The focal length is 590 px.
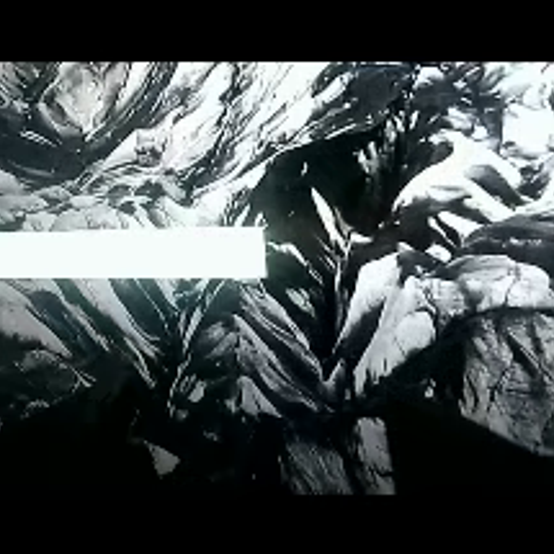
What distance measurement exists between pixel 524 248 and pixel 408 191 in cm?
5.9

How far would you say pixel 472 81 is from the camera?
0.271 m

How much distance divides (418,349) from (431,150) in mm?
97

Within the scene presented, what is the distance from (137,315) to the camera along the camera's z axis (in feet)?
1.084

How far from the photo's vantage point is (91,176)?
12.44 inches

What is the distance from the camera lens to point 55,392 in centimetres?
35.3

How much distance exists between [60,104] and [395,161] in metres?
0.174

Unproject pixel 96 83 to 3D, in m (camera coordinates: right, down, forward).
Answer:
(-0.092, -0.098, 0.303)

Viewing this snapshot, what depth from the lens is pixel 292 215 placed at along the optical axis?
300 millimetres

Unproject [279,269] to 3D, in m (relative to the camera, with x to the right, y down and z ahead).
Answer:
(0.001, -0.004, 0.308)

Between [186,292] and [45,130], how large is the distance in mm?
115

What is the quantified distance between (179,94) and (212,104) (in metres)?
0.018

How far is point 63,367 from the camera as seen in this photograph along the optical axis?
13.68 inches

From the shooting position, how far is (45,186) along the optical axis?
1.058 feet

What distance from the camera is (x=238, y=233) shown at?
1.010 ft

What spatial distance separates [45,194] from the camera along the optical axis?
0.323 meters

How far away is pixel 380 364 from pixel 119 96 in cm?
19.2

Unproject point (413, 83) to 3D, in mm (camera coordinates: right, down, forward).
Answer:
(61, -86, 275)
